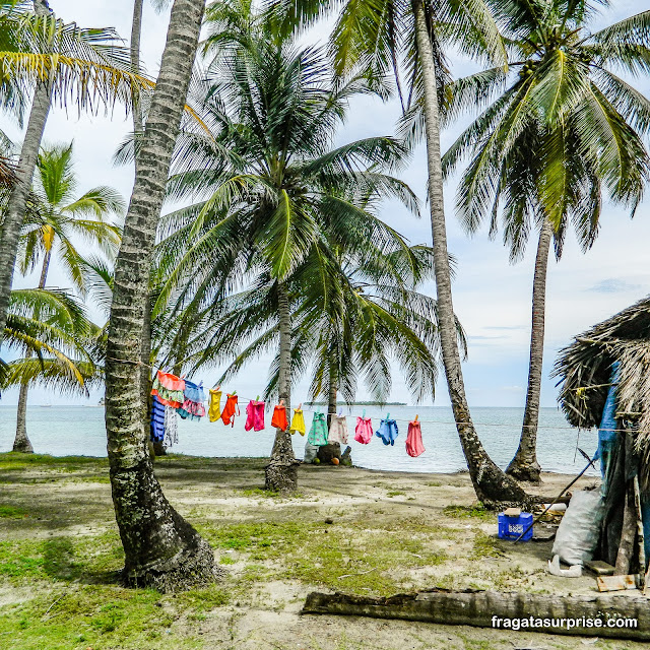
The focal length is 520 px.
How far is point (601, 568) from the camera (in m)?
6.184
